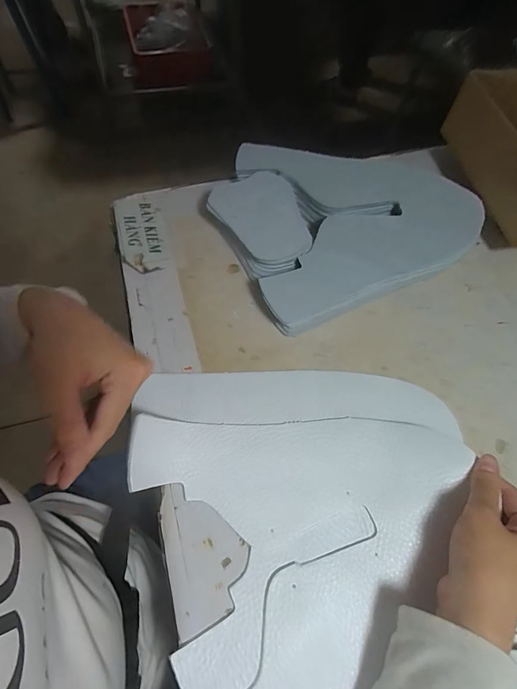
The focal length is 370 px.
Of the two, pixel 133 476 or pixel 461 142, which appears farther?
pixel 461 142

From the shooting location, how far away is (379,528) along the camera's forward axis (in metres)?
0.284

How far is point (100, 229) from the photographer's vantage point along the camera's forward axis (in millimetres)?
1617

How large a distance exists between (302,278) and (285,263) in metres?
0.024

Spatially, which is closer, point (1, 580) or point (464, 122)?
point (1, 580)

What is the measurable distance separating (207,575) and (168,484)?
7.1 centimetres

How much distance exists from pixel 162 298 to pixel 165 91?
6.759 feet

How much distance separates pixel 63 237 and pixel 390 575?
179.8 centimetres

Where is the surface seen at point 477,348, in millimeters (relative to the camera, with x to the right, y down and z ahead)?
(224, 4, 373)

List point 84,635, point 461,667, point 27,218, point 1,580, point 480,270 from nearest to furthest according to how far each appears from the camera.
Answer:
point 1,580 → point 461,667 → point 84,635 → point 480,270 → point 27,218

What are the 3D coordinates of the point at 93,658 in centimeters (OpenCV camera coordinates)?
(-10.7, 20.5, 23.8)

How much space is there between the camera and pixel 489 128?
0.422 meters

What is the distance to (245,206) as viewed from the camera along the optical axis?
39.3 cm

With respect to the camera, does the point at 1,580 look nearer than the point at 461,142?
Yes

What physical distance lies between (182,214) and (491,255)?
1.228 feet

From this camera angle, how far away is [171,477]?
0.287 m

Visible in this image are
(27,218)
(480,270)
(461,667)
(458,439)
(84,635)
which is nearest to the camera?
(461,667)

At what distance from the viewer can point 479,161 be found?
44.7 cm

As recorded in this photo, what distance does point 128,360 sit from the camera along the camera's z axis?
0.802ft

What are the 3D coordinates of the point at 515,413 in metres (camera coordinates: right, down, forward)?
(0.242, 0.065, 0.344)

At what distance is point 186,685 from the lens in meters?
0.233

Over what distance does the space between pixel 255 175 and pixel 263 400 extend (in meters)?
0.262

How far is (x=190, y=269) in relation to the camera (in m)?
0.400
